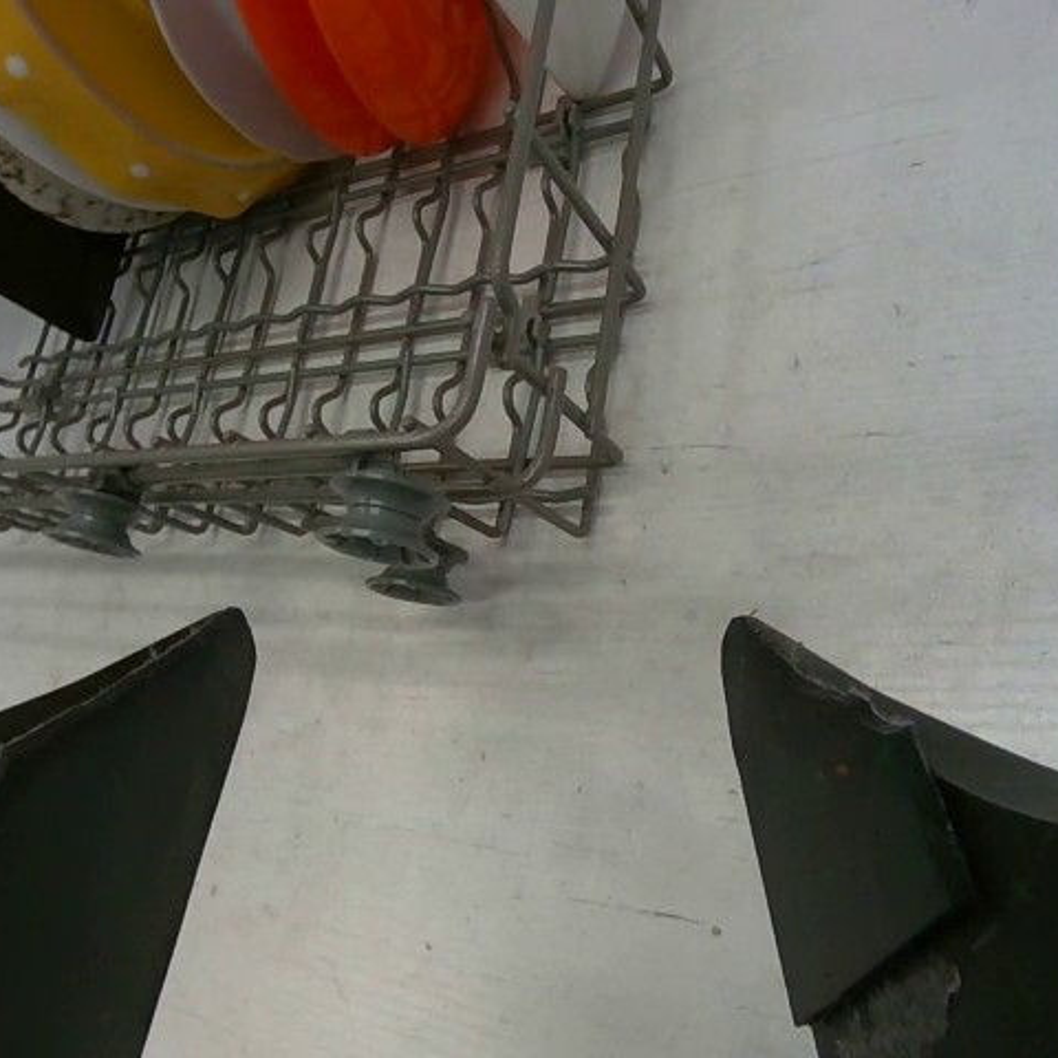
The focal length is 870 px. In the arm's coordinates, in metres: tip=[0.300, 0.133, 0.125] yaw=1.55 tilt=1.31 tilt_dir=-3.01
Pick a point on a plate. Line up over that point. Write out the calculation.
Plate: pixel (203, 31)
Where the gripper would land: (702, 733)
Gap right in the image ≈ -0.123 m
Gap up in the image ≈ 0.233 m
Image right, in the arm's axes = (cos(yaw), sin(yaw)) = (cos(1.55), sin(1.55)) = (0.021, 1.000)
Image up, in the arm's axes = (-sin(yaw), cos(yaw)) = (-1.000, 0.021)
Move = gap right · image right + gap up · image up = -0.123 · (0.021, 1.000) + 0.233 · (-1.000, 0.021) = (-0.236, -0.118) m
Goal = tip + move = (0.300, 0.133) + (-0.236, -0.118) = (0.064, 0.015) m
Length of the move = √((-0.236)² + (-0.118)²) = 0.264 m
Already lined up (within 0.02 m)? 0.264 ≥ 0.02, so no
